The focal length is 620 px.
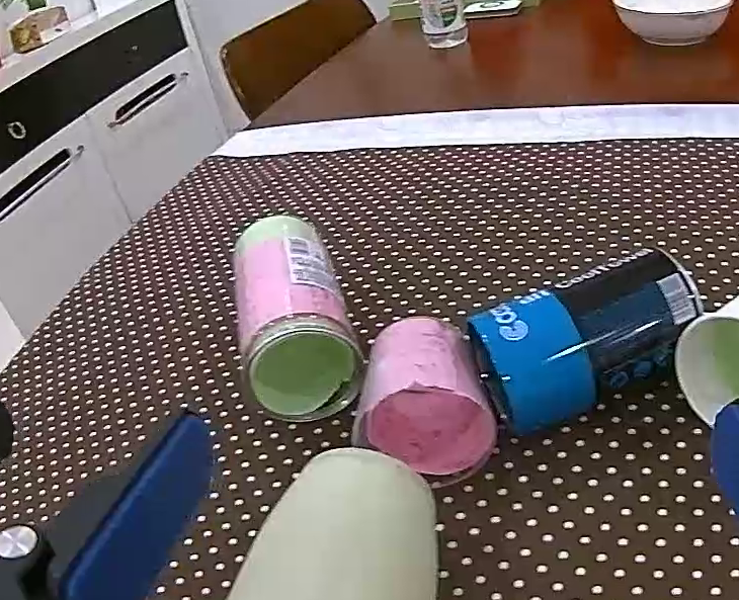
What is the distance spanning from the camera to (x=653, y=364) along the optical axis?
0.29m

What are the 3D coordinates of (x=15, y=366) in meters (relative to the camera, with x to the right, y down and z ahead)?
(-0.312, 0.065, 0.484)

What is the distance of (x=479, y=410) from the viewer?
280 mm

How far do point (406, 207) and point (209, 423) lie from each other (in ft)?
0.84

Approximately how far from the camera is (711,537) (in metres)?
0.24

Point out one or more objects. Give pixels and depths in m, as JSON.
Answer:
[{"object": "blue can-like cup", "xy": [580, 343], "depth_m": 0.281}, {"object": "white bowl", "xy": [671, 14], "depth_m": 0.666}, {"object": "pale green cup", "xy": [332, 591], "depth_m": 0.202}, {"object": "white cabinet", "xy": [54, 176], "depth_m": 1.275}, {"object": "wooden table", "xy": [610, 55], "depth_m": 0.721}, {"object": "pink cup", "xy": [428, 399], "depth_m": 0.281}]

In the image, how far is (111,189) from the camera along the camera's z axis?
4.747 feet

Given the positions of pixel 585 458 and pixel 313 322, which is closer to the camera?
pixel 585 458

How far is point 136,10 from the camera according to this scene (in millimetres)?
1438

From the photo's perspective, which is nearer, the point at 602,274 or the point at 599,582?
the point at 599,582

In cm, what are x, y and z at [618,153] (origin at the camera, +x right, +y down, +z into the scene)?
(22.2, -13.0, 51.8)

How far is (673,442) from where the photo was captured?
285 millimetres

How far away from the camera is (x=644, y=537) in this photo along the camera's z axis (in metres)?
0.25

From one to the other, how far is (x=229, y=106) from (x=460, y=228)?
1457mm

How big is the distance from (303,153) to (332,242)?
0.20 metres

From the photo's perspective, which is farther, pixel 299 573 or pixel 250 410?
pixel 250 410

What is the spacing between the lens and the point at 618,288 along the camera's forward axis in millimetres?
290

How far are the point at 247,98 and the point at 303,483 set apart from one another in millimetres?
823
